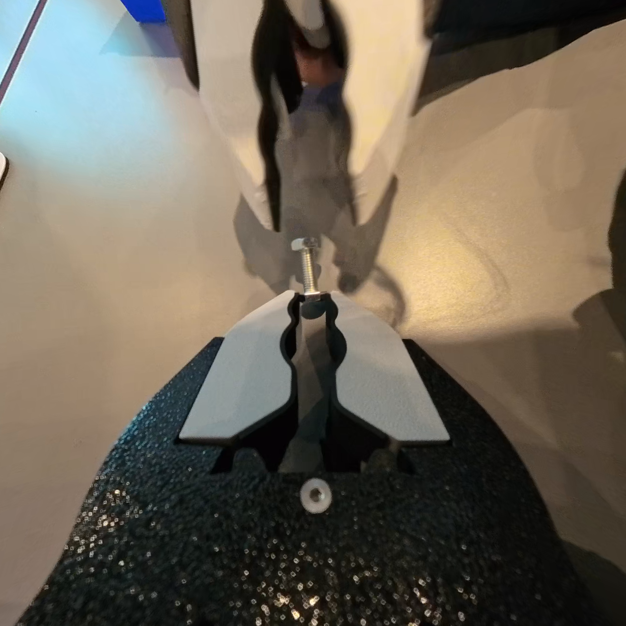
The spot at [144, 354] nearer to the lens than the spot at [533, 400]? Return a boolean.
False

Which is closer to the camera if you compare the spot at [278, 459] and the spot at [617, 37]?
The spot at [278, 459].

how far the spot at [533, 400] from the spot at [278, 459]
0.120 m.

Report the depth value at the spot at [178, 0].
0.090 m.

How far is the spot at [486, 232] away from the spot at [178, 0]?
0.160 m.

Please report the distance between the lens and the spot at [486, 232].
0.139 m.

